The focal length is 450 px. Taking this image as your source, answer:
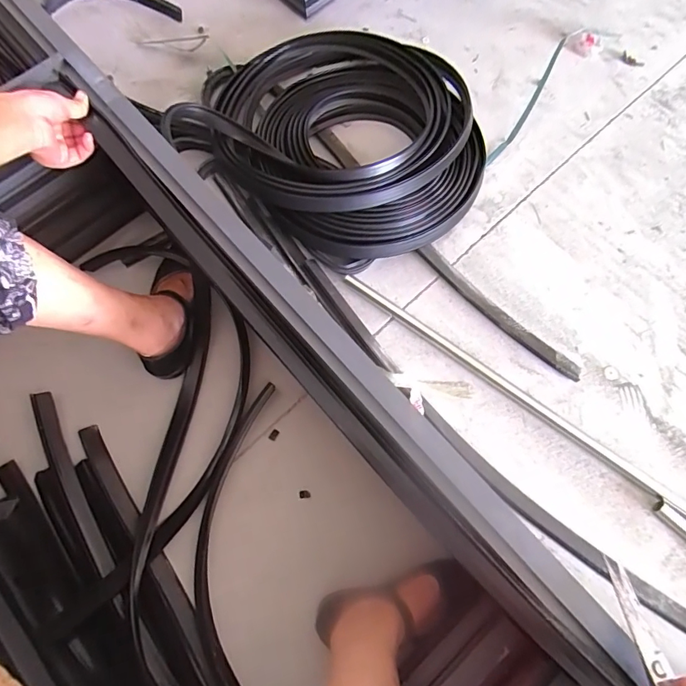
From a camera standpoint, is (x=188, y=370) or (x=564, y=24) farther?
(x=564, y=24)

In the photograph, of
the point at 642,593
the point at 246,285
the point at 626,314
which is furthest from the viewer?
the point at 626,314

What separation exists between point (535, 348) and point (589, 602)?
45.7cm

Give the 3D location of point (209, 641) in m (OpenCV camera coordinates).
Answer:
(-0.198, 0.442, 0.660)

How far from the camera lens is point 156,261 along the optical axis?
831 mm

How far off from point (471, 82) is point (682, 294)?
1.908 ft

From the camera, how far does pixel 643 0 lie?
38.45 inches

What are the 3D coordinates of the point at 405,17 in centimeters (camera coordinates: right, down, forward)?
(13.9, -72.3, 99.0)

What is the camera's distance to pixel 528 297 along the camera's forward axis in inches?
31.74

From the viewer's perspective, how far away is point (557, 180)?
2.841 ft

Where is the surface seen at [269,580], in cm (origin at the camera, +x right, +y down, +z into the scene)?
(-11.4, 36.9, 69.3)

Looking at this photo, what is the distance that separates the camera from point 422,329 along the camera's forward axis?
2.594 feet

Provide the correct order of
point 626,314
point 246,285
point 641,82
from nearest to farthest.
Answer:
point 246,285
point 626,314
point 641,82

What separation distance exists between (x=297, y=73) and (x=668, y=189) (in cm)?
77.6

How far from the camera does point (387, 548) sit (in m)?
0.696

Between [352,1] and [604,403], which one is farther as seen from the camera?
[352,1]

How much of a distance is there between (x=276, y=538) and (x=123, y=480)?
0.263 metres

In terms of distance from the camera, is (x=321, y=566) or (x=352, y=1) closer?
(x=321, y=566)

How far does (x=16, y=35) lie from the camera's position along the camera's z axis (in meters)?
0.678

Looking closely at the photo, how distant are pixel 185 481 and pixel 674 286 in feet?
3.015

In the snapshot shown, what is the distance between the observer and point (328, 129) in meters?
0.900

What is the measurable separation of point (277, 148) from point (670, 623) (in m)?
0.981

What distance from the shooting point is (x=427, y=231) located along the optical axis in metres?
0.804
